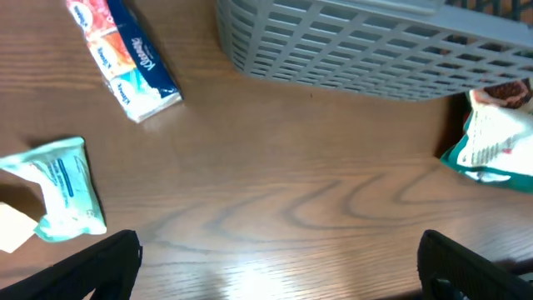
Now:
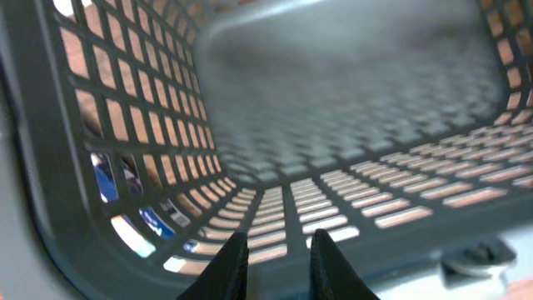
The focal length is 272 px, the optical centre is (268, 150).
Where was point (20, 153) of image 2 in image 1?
out of view
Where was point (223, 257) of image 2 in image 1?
on the gripper
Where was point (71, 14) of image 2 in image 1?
out of view
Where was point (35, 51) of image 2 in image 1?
out of view
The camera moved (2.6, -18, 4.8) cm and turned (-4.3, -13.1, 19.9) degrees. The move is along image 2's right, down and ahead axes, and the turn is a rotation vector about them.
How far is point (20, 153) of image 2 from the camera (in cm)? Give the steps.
Same point in image 1: out of view, so can't triangulate
Depth by eye ≈ 10.1 cm
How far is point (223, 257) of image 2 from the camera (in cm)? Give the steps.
Same point in image 1: it moves with the camera, so can't triangulate
Depth by eye ≈ 7.3 cm
